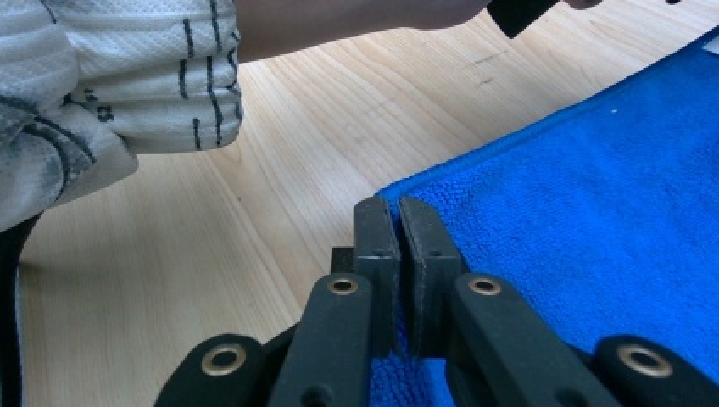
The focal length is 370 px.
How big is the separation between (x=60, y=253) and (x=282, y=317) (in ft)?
0.46

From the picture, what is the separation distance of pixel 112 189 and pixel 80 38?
139 mm

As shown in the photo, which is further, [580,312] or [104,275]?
[104,275]

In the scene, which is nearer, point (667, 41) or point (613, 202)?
point (613, 202)

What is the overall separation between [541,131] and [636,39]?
141 mm

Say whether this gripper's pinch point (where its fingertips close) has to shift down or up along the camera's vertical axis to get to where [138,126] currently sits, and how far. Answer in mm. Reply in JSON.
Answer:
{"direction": "up", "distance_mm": 36}

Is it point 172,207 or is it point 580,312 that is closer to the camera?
point 580,312

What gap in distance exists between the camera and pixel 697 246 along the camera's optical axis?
17.2 centimetres

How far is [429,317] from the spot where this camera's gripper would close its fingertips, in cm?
4.0

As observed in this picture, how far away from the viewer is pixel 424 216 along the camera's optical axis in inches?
3.66

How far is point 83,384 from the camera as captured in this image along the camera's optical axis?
0.16 m

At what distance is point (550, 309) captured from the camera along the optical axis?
16.3 centimetres

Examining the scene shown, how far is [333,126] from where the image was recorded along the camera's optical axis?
249 millimetres

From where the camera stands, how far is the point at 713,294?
0.16 metres

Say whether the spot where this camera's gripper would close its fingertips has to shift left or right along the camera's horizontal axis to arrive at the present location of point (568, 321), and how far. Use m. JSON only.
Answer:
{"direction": "right", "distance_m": 0.082}

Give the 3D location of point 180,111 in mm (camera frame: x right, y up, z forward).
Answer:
(-69, 36, 142)

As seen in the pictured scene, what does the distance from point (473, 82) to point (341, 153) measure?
113 mm

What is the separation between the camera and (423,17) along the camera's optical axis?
0.17m

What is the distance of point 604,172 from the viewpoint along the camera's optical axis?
201mm

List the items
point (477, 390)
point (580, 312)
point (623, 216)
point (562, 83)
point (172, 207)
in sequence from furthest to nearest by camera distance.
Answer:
point (562, 83) → point (172, 207) → point (623, 216) → point (580, 312) → point (477, 390)

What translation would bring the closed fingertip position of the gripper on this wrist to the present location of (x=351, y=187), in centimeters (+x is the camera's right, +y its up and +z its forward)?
(-1.3, 1.6, 10.4)

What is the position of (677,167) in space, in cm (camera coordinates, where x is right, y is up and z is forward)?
(17.1, 1.9, 19.7)

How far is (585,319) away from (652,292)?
0.04 meters

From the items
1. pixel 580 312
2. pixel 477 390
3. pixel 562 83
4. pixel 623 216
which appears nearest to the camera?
pixel 477 390

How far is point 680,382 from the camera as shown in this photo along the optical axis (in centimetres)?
5.0

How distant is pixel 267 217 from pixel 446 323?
15.2cm

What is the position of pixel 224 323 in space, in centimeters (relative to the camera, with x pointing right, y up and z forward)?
(-6.4, -5.7, 17.5)
